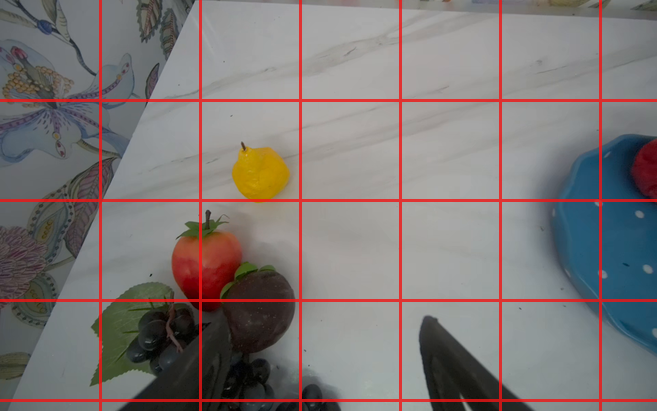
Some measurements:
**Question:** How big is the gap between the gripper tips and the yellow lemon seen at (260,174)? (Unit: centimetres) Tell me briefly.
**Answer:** Distance is 15.6 cm.

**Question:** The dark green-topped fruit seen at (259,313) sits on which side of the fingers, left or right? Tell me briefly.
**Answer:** Left.

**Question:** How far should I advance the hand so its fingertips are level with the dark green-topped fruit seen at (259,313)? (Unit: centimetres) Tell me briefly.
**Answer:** 5.9 cm along the approach axis.

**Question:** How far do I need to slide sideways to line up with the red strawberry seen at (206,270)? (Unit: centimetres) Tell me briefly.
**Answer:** 10.1 cm left, approximately.

